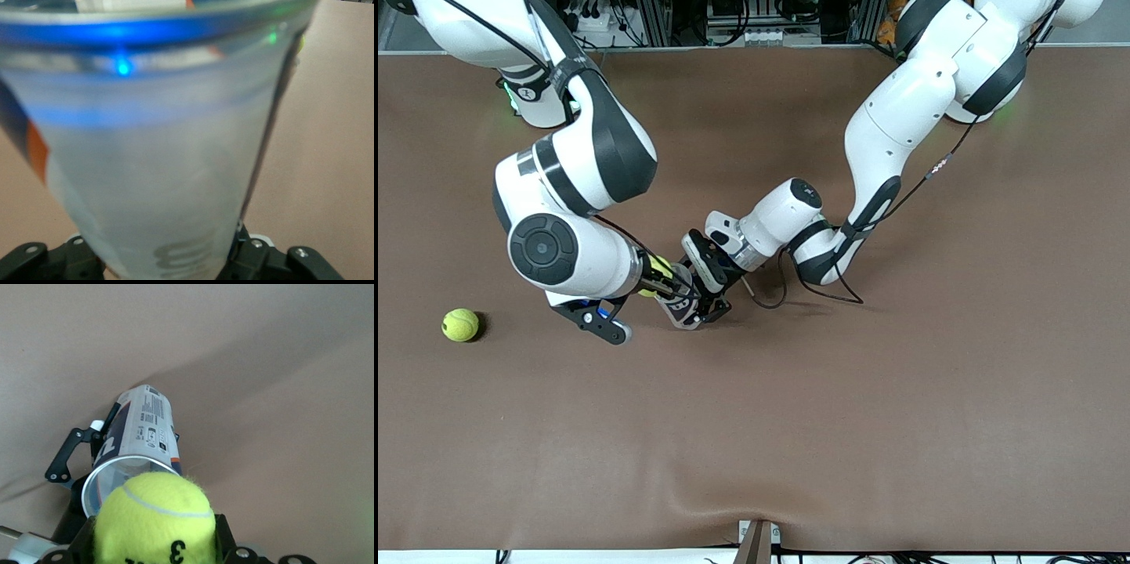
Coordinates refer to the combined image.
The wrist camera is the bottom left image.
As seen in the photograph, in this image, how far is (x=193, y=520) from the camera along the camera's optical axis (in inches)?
4.84

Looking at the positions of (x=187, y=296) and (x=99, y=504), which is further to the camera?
(x=187, y=296)

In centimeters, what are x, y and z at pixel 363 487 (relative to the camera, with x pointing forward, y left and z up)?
(48.9, -31.1, -11.2)

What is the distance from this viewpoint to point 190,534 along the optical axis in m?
0.120

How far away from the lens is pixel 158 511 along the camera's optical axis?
120mm

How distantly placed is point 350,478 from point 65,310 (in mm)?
510

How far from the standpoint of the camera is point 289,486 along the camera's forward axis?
0.467 m

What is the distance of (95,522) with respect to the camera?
0.448 feet

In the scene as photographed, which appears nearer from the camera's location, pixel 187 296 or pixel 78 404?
pixel 187 296

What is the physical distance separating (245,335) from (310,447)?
21.1 cm

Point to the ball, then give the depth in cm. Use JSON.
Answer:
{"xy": [155, 534], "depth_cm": 11.5}

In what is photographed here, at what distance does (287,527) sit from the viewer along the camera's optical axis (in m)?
0.502

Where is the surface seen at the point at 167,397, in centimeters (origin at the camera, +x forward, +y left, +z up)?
(38.0, 2.7, 3.7)

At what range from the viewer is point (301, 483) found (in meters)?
0.468

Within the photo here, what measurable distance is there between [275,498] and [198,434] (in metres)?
0.186

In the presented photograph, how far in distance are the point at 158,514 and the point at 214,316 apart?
29.3cm

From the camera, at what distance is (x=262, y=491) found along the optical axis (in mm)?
464

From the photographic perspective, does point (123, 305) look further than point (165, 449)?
Yes
